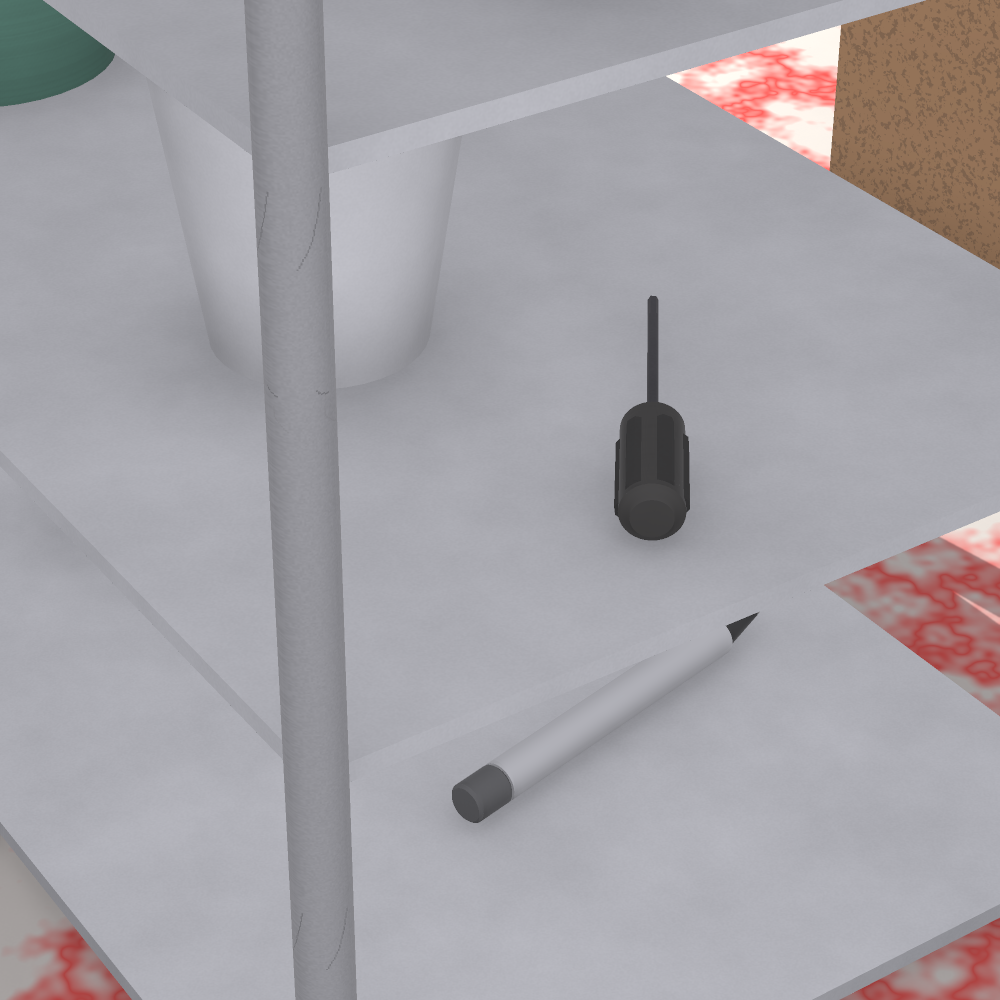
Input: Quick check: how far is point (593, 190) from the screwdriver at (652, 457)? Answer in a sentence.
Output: My estimate is 7 inches.
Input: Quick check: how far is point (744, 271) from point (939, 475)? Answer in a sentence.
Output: My estimate is 5 inches.
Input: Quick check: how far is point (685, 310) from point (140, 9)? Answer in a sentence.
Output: My estimate is 10 inches.
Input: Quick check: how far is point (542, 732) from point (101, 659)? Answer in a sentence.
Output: My estimate is 6 inches.
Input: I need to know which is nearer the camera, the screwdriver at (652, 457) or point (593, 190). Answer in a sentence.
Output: Pretty sure it's the screwdriver at (652, 457).
